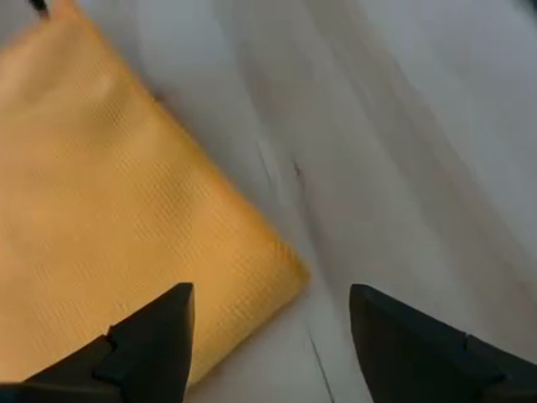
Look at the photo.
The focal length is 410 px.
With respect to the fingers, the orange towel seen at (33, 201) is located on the left.
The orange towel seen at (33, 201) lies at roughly 17.3 centimeters from the camera.
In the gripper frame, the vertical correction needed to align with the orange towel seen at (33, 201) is 0.8 centimeters up.
